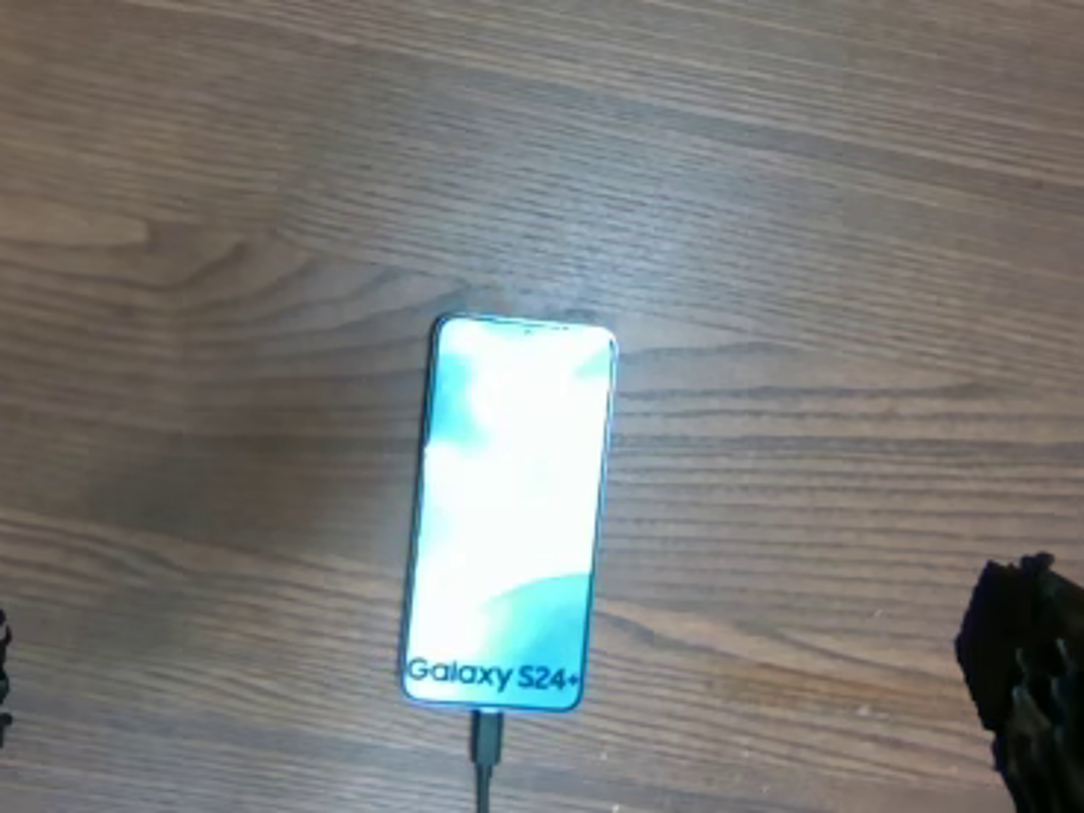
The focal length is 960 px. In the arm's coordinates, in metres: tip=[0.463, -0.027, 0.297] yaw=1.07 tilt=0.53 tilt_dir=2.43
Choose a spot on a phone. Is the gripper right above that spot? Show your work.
Phone: pixel (519, 387)
Where the gripper would land: (375, 408)
Error right in the image ≈ 0.058 m
Error up in the image ≈ 0.010 m
Image right, in the arm's axes = (cos(yaw), sin(yaw)) = (cos(1.07), sin(1.07)) = (0.480, 0.877)
Image up, in the arm's axes = (-sin(yaw), cos(yaw)) = (-0.877, 0.480)
Move = error right × image right + error up × image up = 0.058 × (0.480, 0.877) + 0.010 × (-0.877, 0.480) = (0.019, 0.056) m
New position = tip + move = (0.463, -0.027) + (0.019, 0.056) = (0.482, 0.029) m
Distance to move = √(0.019² + 0.056²) = 0.059 m
Lined up (within 0.02 m)? 0.059 ≥ 0.02, so no
